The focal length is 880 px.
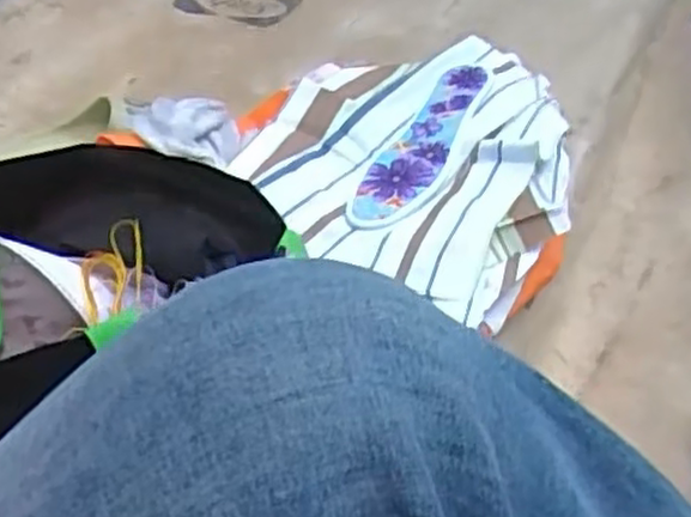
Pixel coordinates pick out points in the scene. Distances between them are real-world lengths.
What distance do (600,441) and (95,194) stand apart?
402 mm

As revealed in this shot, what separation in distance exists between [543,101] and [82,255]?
0.48 m

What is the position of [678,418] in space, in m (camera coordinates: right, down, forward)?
(0.288, 0.138, 0.755)

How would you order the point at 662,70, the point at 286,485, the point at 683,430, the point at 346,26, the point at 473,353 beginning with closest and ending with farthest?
the point at 286,485
the point at 473,353
the point at 683,430
the point at 346,26
the point at 662,70

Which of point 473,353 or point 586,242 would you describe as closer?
point 473,353

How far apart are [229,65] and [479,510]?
3.198 feet

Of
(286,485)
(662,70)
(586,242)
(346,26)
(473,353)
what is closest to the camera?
(286,485)

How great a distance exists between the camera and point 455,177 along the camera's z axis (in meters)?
0.76

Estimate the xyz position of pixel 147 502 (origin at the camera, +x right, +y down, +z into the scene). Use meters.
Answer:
(-0.047, 0.058, 0.209)

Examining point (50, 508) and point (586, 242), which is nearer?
point (50, 508)

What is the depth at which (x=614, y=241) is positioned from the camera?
92.8cm

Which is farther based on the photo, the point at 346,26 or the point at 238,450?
the point at 346,26

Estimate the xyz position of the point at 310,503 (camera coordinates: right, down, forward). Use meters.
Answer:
(-0.008, 0.058, 0.208)

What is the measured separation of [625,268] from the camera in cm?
90.5

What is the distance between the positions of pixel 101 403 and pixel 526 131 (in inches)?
24.53

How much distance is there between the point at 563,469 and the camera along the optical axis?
0.26 metres

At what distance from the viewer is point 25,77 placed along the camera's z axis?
102.1 cm

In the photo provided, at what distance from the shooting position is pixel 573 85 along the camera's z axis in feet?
3.36

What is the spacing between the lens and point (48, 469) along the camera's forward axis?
224mm

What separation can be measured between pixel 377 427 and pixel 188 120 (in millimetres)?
643

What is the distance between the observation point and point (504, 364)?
0.868 ft

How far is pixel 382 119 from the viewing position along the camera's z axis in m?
0.83

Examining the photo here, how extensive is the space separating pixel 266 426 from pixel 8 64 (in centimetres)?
94.4
